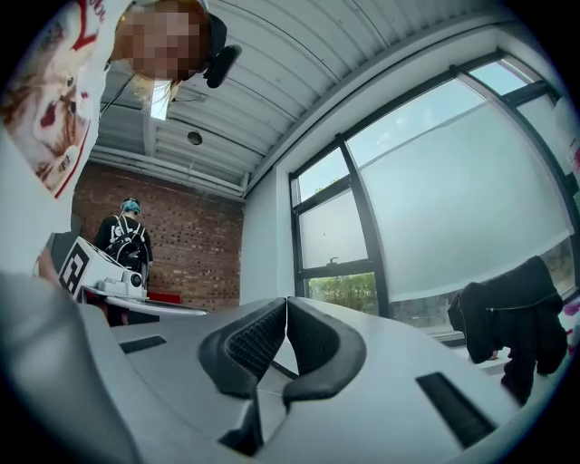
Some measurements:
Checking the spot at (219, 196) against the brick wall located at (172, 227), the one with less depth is the brick wall located at (172, 227).
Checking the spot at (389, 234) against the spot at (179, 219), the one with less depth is the spot at (389, 234).
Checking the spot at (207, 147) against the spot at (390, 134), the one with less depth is the spot at (390, 134).
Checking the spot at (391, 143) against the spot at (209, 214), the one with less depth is the spot at (391, 143).
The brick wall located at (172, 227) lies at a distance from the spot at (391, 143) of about 2.9 meters.
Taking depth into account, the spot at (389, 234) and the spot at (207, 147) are 2.6 meters apart.
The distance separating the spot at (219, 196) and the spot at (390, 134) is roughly 2.7 meters.
